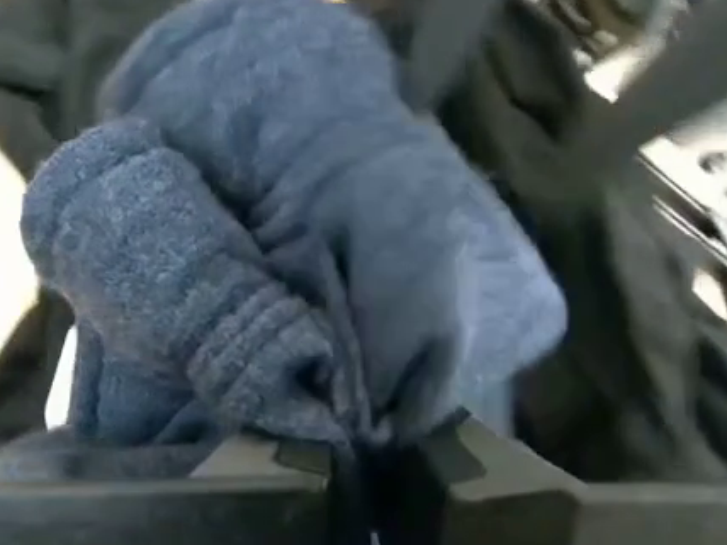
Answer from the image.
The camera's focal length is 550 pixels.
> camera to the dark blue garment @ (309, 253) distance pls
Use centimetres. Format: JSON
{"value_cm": 7.6}
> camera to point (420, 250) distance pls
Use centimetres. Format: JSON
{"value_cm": 7.6}
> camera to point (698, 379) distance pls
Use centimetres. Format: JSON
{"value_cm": 28.2}
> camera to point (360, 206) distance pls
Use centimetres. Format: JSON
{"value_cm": 7.7}
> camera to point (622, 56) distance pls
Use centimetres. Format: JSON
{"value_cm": 43.1}
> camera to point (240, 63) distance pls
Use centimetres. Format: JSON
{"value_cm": 7.8}
